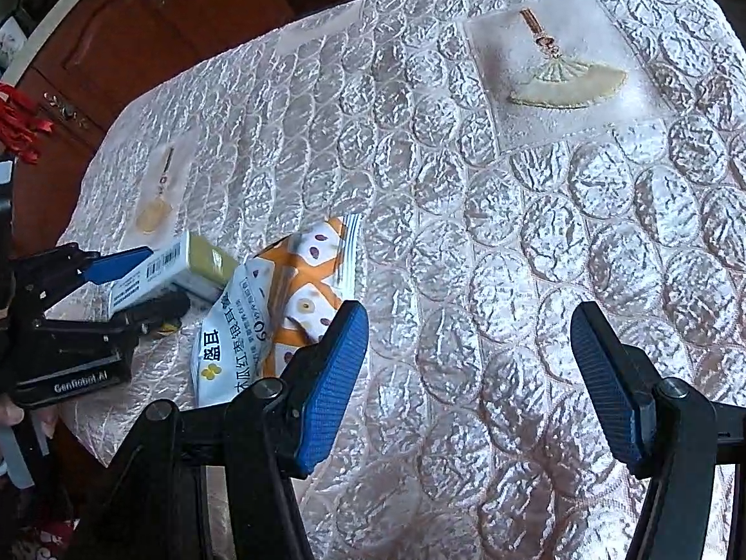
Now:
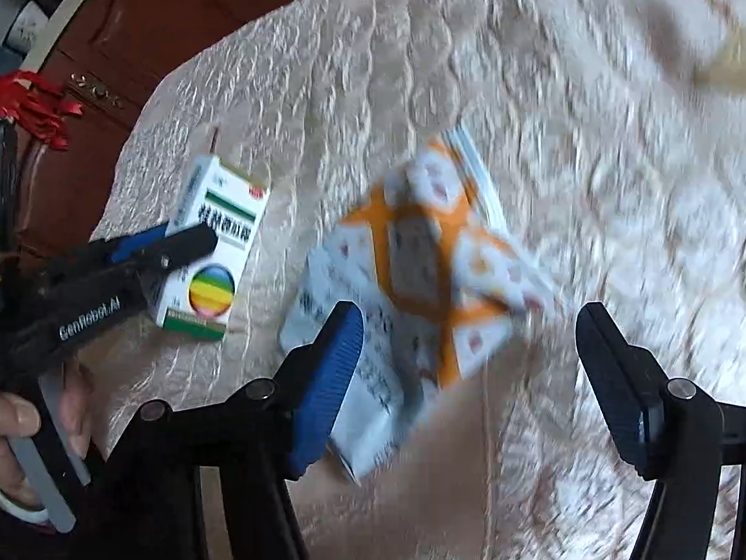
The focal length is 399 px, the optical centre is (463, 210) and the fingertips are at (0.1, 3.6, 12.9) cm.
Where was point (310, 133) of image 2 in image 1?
[241, 151]
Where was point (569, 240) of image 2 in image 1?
[397, 215]
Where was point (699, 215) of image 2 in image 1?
[492, 193]
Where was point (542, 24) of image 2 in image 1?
[406, 66]
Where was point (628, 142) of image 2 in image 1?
[448, 148]
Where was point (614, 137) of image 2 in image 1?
[439, 145]
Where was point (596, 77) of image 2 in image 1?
[436, 102]
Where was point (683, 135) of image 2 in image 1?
[490, 139]
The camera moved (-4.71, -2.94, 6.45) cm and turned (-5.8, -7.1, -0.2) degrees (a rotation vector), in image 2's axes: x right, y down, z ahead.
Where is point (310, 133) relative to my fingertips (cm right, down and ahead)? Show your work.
Match in image 1: (241, 151)
Lens distortion: too large to triangulate
Depth by eye ~ 22.9 cm
Right of the camera ~ -9.4 cm
Down from the camera ~ -4.7 cm
Offset = (right, down, depth) - fingertips = (-9.4, -4.7, 22.9) - (0.1, 3.6, 12.9) = (-9.5, -8.3, 10.0) cm
Between the fingers? no
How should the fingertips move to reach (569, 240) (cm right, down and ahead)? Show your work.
Match in image 1: (397, 215)
Lens distortion: small
Without the rotation = (397, 215) rotated by (5.8, 7.1, 0.2) degrees = (447, 175)
Shift in x = 447 - 569 = -122 px
Pixels from centre = 447 - 463 = -16 px
Depth = (focal length * move right - pixels from centre * move ahead) / shift = (399 * (-4.71) - (-16) * 6.45) / (-122) = (-1879.29 - (-103.2)) / (-122) = -1776.09 / (-122) = 14.6 cm
Right of the camera = (x - centre x) * depth / focal length = (569 - 463) * 14.6 / 399 = 3.9 cm
Down from the camera = (y - centre y) * depth / focal length = (240 - 210) * 14.6 / 399 = 1.1 cm
Offset = (right, down, depth) - fingertips = (3.9, 1.1, 14.6) - (0.1, 3.6, 12.9) = (3.8, -2.5, 1.7) cm
Between the fingers? no
